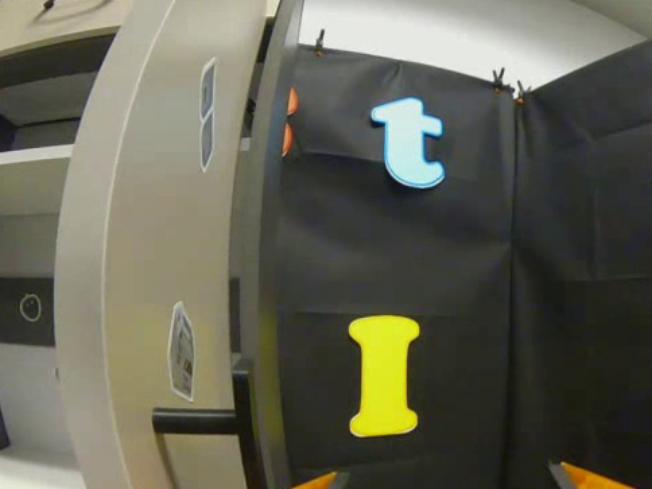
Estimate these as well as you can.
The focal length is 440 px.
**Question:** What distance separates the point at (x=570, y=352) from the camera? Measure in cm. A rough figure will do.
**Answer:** About 87cm.

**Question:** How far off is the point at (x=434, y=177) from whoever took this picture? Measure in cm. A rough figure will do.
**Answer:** About 108cm.

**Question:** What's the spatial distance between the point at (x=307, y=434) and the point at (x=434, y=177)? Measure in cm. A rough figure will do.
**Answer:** About 80cm.

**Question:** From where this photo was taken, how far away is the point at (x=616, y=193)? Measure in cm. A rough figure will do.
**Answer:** About 80cm.

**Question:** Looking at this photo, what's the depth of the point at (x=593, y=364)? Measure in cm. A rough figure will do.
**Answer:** About 80cm.

